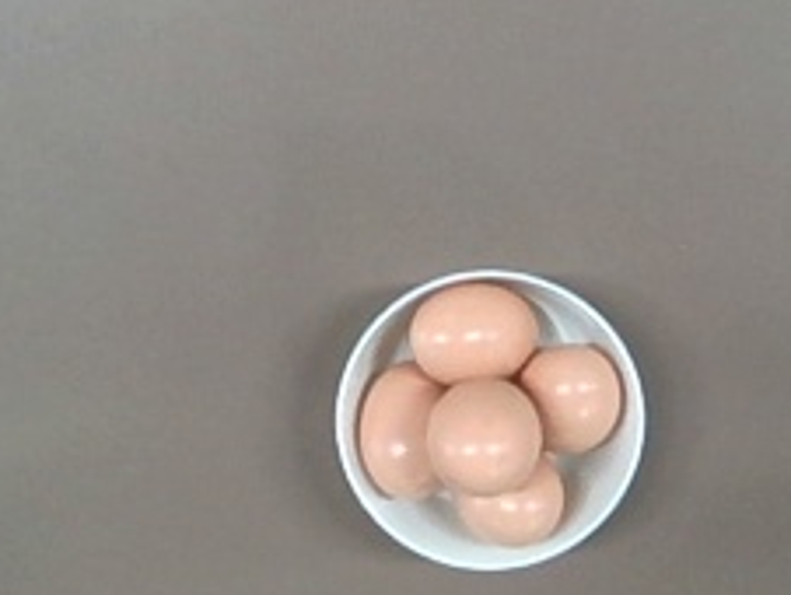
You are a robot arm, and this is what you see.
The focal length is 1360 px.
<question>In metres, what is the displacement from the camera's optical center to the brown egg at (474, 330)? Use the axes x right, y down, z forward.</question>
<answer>(0.019, 0.030, 0.518)</answer>
